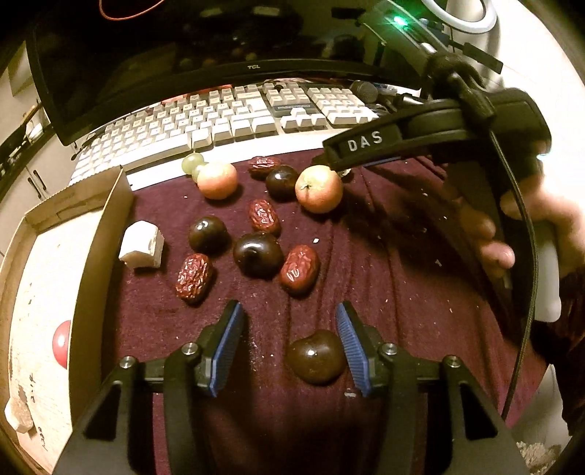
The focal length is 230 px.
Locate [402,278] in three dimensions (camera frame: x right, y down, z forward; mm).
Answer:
(75, 21, 137)

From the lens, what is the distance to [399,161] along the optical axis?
225 millimetres

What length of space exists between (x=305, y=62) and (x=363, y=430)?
0.434m

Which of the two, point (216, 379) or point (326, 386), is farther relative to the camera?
point (326, 386)

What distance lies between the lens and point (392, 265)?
144 millimetres

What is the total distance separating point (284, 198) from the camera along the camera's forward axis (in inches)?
6.96

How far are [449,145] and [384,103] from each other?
0.348 m

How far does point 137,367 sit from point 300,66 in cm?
40.5

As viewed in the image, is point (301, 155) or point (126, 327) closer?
point (126, 327)

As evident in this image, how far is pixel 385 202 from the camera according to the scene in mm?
181

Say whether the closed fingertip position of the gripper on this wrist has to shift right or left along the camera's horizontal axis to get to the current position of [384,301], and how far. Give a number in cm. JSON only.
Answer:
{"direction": "right", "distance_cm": 5.8}

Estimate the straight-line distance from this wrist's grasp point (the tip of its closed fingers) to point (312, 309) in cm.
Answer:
1.4

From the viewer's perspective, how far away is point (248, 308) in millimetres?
126

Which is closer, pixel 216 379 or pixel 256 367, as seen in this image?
pixel 216 379

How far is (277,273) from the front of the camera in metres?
0.136

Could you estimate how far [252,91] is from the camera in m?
0.262

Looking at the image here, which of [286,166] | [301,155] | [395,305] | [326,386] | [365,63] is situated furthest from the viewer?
[365,63]

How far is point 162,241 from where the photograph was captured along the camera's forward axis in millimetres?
146

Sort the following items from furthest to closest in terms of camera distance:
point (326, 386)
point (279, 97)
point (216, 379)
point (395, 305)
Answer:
point (279, 97) → point (395, 305) → point (326, 386) → point (216, 379)

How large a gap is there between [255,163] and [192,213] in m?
0.070

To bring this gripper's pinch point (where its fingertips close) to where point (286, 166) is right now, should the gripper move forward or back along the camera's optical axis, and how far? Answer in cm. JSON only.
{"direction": "forward", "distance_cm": 4.7}

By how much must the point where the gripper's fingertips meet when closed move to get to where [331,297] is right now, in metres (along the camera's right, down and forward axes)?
(0.024, -0.005, 0.000)

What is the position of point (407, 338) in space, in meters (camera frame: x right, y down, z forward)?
(0.069, 0.054, 0.113)

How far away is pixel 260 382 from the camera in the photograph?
0.101 metres

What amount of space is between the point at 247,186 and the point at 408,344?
0.564 ft

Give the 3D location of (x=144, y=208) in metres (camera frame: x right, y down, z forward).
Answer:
(-0.135, -0.036, 0.175)

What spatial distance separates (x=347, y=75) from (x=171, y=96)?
29.8 centimetres
